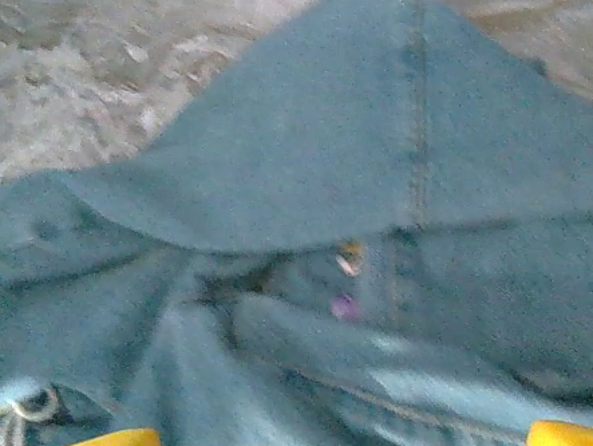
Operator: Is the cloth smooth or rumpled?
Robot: Rumpled and loosely folded
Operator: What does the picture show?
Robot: A blurry close-up of a rumpled blue fabric garment lying on a mottled surface, with yellow gripper tips at the bottom edge.
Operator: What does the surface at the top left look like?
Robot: It has a mottled, marbled pattern of grey, beige and white.
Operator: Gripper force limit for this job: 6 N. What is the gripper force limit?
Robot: 6 N
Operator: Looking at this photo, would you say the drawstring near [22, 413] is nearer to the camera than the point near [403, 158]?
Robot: no
